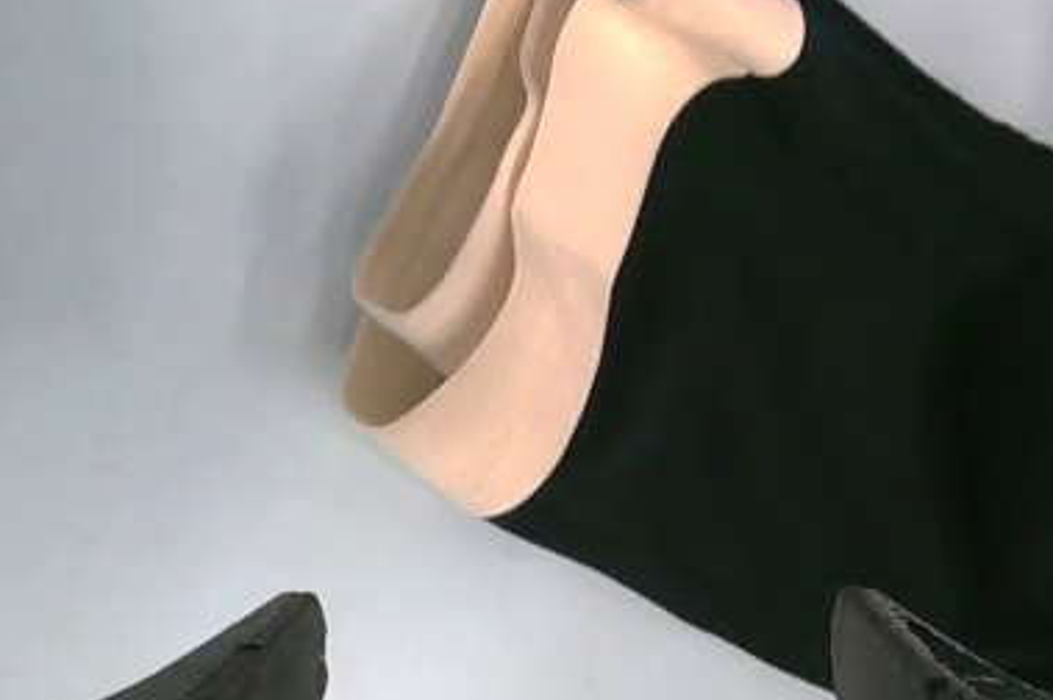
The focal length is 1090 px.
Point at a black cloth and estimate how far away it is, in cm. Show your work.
Position in the image: (851, 387)
Edges: (793, 671), (995, 123)
Apparent size = sqrt((995 - 793)^2 + (671 - 123)^2) = 584 px
Actual size ≈ 14.5 cm
Depth = focal length * actual size / apparent size = 1090 * 14.5 / 584 = 27.1 cm
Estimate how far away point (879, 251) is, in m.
0.262
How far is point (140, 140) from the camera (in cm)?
19.2
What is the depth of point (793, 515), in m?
0.263
